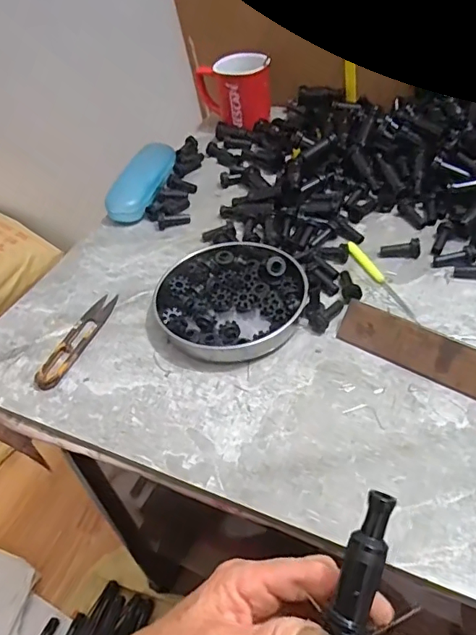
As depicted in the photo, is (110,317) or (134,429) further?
(110,317)

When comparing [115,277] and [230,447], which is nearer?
[230,447]

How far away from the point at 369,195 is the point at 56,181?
1548mm

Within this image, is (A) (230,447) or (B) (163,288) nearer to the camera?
(A) (230,447)

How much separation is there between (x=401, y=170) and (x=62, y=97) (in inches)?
57.34

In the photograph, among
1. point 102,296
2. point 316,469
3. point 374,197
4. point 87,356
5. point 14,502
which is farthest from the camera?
point 14,502

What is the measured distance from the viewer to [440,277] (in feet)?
1.617

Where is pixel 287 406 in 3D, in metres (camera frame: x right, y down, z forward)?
(0.040, 0.071, 0.405)

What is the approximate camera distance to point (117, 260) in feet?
1.856

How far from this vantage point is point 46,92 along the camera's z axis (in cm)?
164.6

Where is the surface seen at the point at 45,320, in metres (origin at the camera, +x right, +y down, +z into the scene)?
(-0.191, 0.003, 0.506)

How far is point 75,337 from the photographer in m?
0.481

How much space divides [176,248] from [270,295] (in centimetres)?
14.1

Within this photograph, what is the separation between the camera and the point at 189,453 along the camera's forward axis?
0.384m

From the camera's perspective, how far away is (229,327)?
17.92 inches

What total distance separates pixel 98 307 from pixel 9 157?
4.679 feet

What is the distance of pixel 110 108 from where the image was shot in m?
1.790

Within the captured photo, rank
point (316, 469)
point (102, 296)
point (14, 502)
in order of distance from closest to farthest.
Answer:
point (316, 469), point (102, 296), point (14, 502)

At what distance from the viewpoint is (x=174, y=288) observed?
0.489 meters

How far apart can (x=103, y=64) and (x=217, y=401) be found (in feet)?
5.439

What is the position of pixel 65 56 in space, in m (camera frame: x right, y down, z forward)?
(-0.563, -0.853, 1.656)

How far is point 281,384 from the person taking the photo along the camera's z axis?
421 millimetres

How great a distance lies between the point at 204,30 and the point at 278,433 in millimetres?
733
